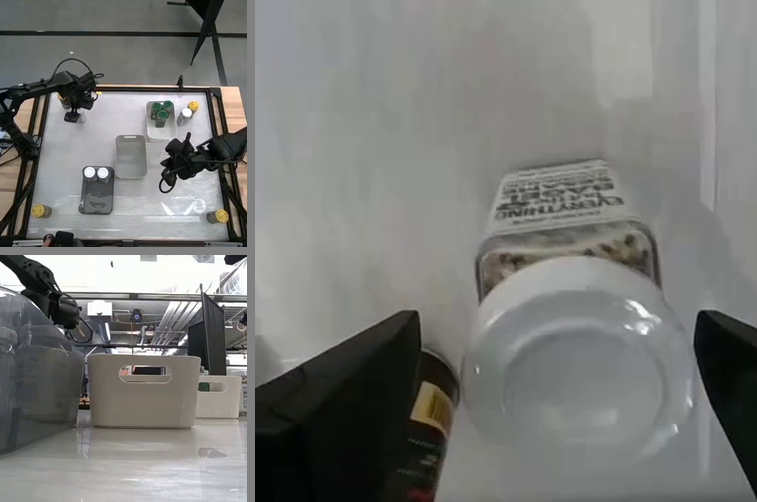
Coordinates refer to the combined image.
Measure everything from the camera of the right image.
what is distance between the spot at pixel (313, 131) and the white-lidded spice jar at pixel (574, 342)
around 5.7 in
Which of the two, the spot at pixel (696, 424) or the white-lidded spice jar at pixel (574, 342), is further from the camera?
the spot at pixel (696, 424)
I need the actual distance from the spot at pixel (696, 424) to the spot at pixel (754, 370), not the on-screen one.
around 6.2 in
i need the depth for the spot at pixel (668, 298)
around 7.6 in
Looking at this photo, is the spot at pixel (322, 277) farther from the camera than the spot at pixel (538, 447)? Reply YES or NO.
YES
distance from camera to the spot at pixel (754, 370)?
around 3.2 in
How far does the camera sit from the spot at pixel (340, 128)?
around 7.1 in
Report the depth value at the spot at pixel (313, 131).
around 7.1 in
